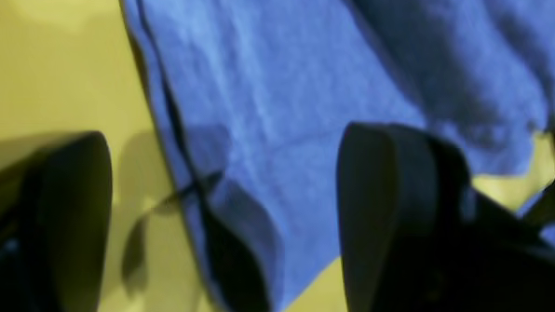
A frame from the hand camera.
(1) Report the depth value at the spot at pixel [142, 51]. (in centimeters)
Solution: Approx. 12.0 centimeters
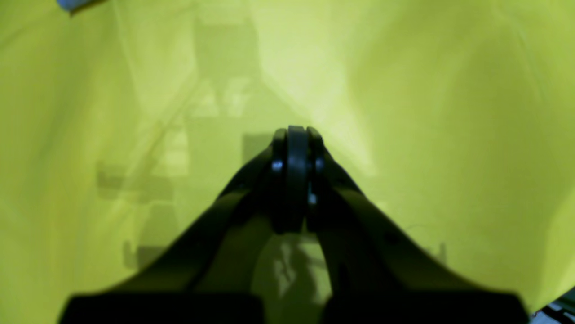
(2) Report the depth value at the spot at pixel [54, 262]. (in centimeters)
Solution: Approx. 15.1 centimeters
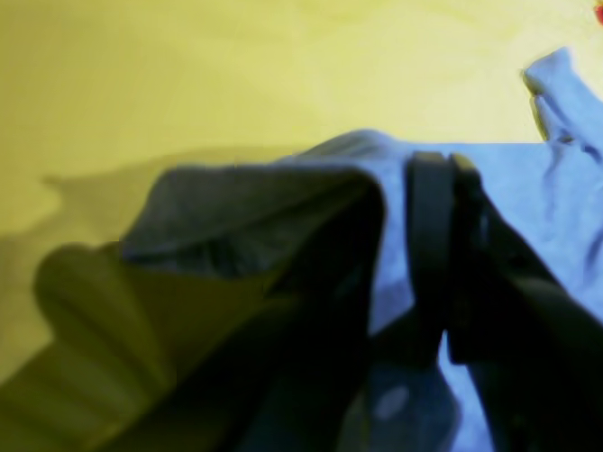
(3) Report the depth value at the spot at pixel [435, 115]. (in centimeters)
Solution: Approx. 34.9 centimeters
